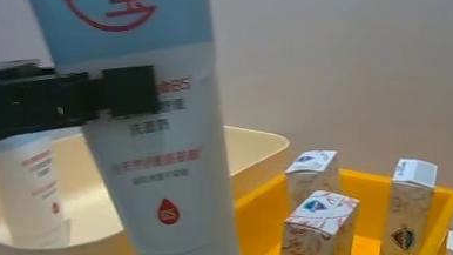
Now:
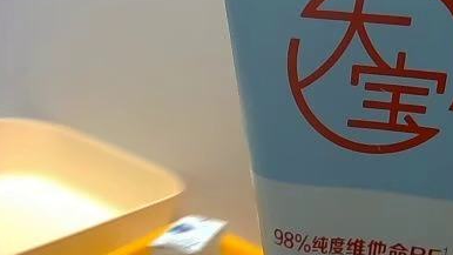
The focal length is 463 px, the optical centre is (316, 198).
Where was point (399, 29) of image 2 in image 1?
moved
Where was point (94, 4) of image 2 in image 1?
hidden
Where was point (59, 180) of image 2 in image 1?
hidden
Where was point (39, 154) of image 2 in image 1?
hidden
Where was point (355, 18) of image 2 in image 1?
moved
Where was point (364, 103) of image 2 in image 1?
moved
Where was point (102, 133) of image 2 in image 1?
hidden
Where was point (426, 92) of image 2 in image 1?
moved
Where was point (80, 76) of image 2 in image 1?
hidden
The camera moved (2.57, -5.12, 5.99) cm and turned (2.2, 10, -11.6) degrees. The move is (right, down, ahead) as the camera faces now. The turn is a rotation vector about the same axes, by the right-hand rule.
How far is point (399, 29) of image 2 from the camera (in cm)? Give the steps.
In image 1: it moved, so can't triangulate
Estimated depth ≈ 7.2 cm
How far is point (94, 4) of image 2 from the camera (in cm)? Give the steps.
In image 1: hidden, so can't triangulate
Estimated depth ≈ 50.4 cm
